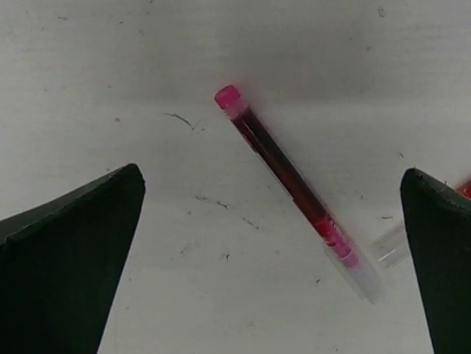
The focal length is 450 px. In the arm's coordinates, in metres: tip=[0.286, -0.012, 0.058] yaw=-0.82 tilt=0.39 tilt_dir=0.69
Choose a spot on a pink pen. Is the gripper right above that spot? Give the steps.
Pink pen: pixel (349, 258)
Where the gripper would land: (271, 114)
Offset right in the image ≈ 0.038 m
Offset up in the image ≈ -0.085 m
Image right, in the arm's axes = (cos(yaw), sin(yaw)) = (cos(-0.82), sin(-0.82)) = (0.682, -0.731)
Image up, in the arm's axes = (-sin(yaw), cos(yaw)) = (0.731, 0.682)
Move = offset right * image right + offset up * image up = 0.038 * (0.682, -0.731) + (-0.085) * (0.731, 0.682) = (-0.036, -0.086) m
Target = tip + move = (0.286, -0.012) + (-0.036, -0.086) = (0.250, -0.098) m
Length of the move = sqrt((-0.036)^2 + (-0.086)^2) = 0.093 m
Lined up (within 0.02 m)? 0.093 >= 0.02, so no
